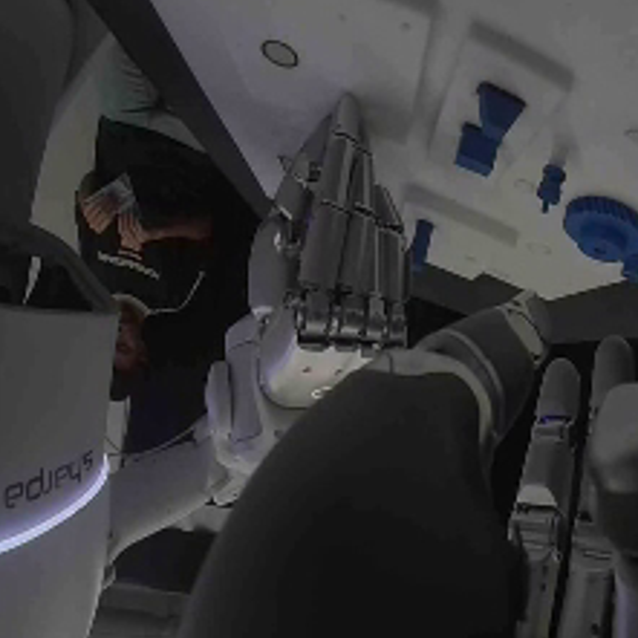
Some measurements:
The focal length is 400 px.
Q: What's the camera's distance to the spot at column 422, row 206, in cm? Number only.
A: 33.6
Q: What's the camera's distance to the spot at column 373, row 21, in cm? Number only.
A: 17.0
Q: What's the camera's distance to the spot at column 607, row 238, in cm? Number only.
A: 21.3
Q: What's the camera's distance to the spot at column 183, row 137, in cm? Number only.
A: 129.6
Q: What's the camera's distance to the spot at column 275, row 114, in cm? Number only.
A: 30.7
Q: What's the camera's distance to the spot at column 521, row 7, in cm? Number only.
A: 13.3
